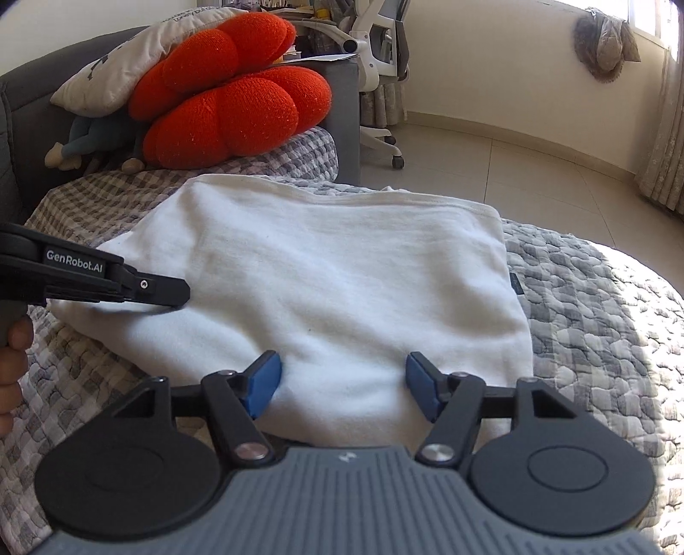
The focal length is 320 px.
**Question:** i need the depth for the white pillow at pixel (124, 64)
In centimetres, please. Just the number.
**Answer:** 35

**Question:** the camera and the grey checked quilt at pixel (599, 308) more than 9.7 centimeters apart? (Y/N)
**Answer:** Y

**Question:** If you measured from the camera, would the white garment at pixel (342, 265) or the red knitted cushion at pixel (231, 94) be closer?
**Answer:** white garment

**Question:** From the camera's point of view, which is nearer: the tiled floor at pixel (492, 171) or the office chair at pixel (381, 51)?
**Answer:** office chair

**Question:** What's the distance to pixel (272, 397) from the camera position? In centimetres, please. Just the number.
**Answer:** 13

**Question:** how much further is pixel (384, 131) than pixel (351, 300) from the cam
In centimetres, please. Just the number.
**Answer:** 132

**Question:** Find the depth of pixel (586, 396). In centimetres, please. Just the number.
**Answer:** 14

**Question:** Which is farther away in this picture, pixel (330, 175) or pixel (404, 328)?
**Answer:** pixel (330, 175)

